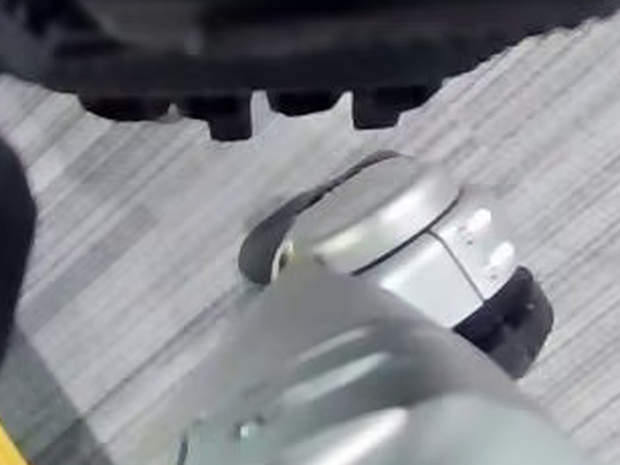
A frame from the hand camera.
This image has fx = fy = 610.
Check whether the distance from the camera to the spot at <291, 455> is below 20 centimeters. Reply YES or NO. YES
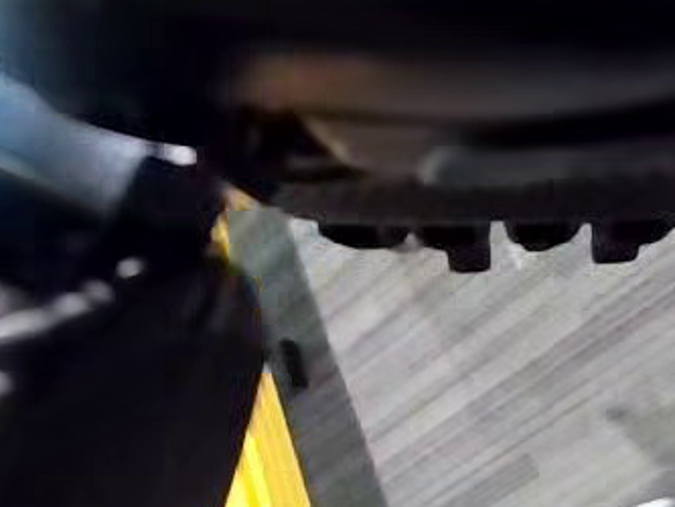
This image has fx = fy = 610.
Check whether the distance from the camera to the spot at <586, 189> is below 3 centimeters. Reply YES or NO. NO
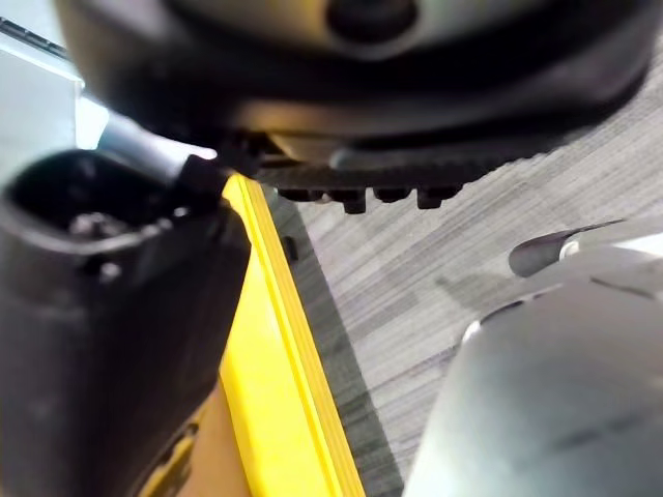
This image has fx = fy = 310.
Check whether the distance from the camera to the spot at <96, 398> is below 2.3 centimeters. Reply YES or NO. NO
